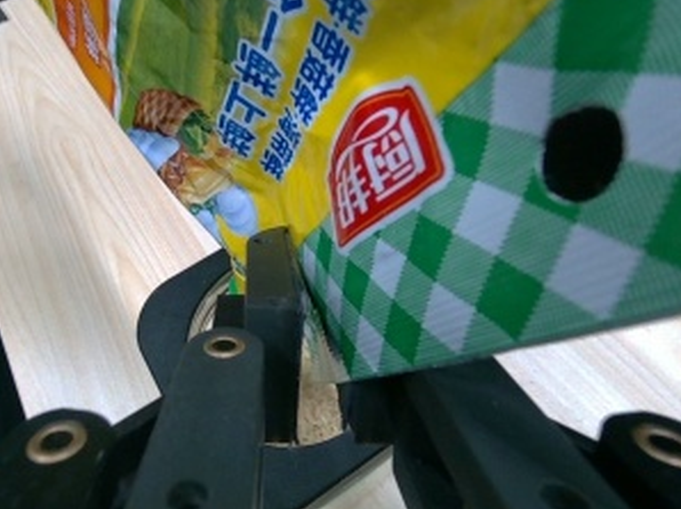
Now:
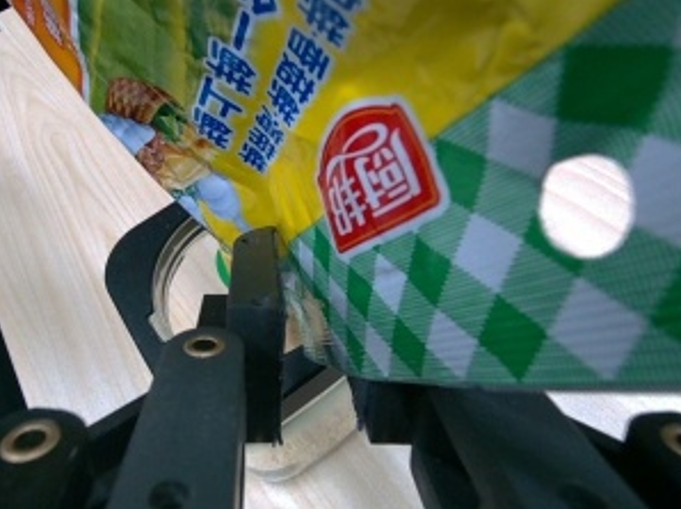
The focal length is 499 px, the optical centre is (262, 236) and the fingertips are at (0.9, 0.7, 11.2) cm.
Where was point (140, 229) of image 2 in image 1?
[175, 282]
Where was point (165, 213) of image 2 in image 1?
[200, 268]
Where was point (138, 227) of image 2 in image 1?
[172, 279]
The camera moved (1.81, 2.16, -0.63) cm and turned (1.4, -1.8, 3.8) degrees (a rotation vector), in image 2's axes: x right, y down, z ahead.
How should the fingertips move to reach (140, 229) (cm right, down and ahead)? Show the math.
Same point in image 1: (175, 282)
Lens distortion: small
Corrected for the turn = (175, 282) rotated by (-1.4, 1.8, -3.8) degrees = (194, 299)
Parallax in y = 299 - 229 = 70 px
Pixels from centre = 299 - 236 = 63 px
Depth = (focal length * move down - pixels from centre * move ahead) / parallax = (499 * 2.16 - 63 * (-0.63)) / 70 = (1077.84 - (-39.69)) / 70 = 1117.53 / 70 = 16.0 cm
Right of the camera = (x - centre x) * depth / focal length = (140 - 262) * 16.0 / 499 = -3.9 cm
Down from the camera = (y - centre y) * depth / focal length = (229 - 236) * 16.0 / 499 = -0.2 cm
From the fingertips = (right, down, depth) - fingertips = (-3.9, -0.2, 16.0) - (0.9, 0.7, 11.2) = (-4.8, -0.9, 4.8) cm
Between the fingers? no
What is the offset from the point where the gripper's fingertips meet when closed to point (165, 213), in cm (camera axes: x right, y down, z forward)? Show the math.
Same point in image 1: (200, 268)
Lens distortion: small
Corrected for the turn = (200, 268) rotated by (-1.4, 1.8, -3.8) degrees = (218, 284)
Parallax in y = 284 - 213 = 71 px
Pixels from centre = 284 - 236 = 48 px
Depth = (focal length * move down - pixels from centre * move ahead) / parallax = (499 * 2.16 - 48 * (-0.63)) / 71 = (1077.84 - (-30.24)) / 71 = 1108.08 / 71 = 15.6 cm
Right of the camera = (x - centre x) * depth / focal length = (165 - 262) * 15.6 / 499 = -3.0 cm
Down from the camera = (y - centre y) * depth / focal length = (213 - 236) * 15.6 / 499 = -0.7 cm
From the fingertips = (right, down, depth) - fingertips = (-3.0, -0.7, 15.6) - (0.9, 0.7, 11.2) = (-3.9, -1.4, 4.4) cm
Between the fingers? no
